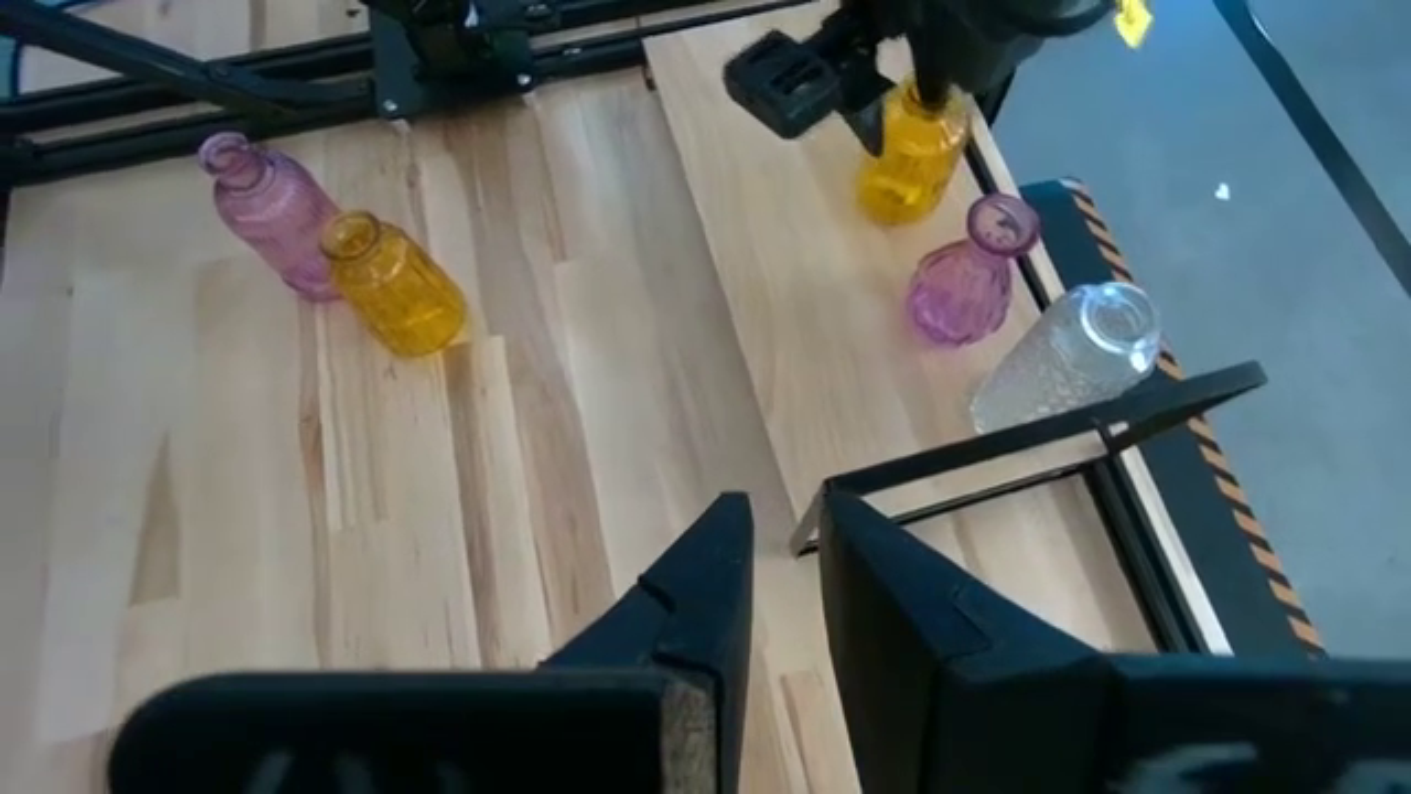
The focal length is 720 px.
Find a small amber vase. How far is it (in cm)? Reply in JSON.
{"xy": [404, 296], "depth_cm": 45.5}
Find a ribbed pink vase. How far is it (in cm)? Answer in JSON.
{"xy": [276, 208], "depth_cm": 44.5}
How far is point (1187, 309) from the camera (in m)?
1.475
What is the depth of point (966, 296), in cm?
40.3
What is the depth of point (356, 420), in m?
0.492
